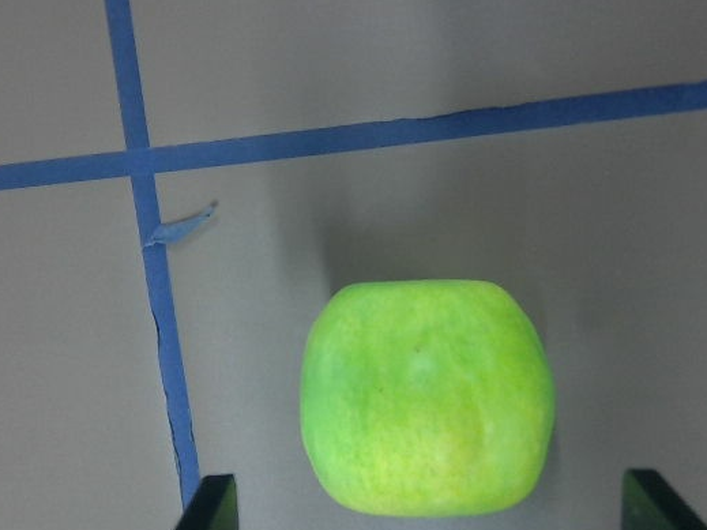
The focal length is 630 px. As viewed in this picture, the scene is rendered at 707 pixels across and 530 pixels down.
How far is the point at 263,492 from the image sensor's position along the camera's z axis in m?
0.262

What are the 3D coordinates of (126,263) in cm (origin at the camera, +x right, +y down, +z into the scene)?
(-9.0, -0.1, 25.5)

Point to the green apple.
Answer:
(425, 397)

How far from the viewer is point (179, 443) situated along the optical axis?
0.867 feet

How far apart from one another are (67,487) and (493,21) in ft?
0.836

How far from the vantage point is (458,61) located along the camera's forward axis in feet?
0.741

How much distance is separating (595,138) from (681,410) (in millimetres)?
107

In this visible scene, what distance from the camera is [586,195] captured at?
22.6 cm

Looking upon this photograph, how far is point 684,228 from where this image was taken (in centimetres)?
22.3

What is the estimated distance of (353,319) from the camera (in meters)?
0.187

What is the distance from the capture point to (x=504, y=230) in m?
0.232

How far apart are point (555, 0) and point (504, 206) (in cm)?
7.4

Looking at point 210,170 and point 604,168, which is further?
point 210,170

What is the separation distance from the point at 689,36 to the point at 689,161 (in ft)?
0.142

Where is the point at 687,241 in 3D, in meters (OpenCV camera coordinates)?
(0.121, -0.008, 0.224)

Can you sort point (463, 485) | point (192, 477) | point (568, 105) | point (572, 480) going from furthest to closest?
point (192, 477) > point (572, 480) > point (568, 105) > point (463, 485)

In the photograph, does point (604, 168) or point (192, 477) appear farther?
point (192, 477)

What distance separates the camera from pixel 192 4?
0.771 ft
